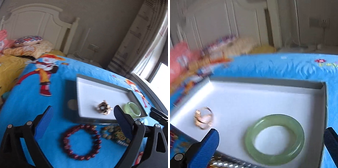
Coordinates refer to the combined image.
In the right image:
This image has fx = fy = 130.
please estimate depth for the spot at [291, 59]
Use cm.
40.4
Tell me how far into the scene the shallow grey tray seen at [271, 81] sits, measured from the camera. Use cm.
26.3
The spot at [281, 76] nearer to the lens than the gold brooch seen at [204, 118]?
No
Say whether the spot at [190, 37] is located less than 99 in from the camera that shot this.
Yes
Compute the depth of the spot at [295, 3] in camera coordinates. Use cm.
87.4
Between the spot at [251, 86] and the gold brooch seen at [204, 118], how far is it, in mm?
124
